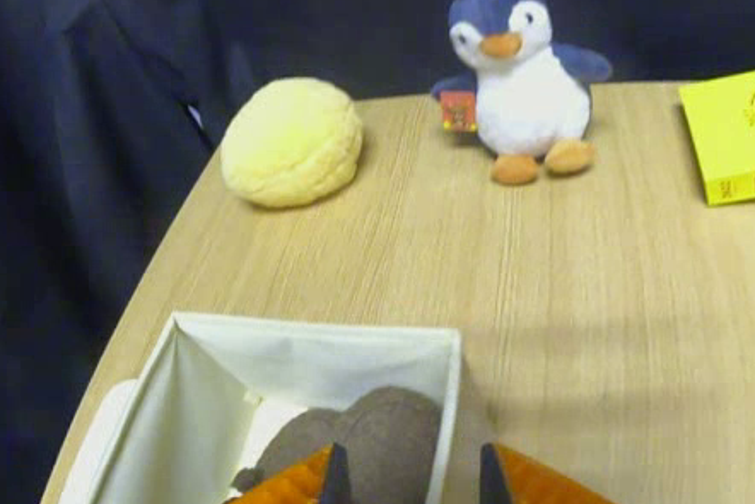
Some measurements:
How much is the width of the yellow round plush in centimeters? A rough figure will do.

16cm

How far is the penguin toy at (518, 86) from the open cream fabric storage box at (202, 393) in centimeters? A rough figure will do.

41cm

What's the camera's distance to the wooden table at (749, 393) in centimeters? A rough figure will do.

35cm

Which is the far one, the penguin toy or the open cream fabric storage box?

The penguin toy

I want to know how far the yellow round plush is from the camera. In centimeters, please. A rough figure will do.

56cm

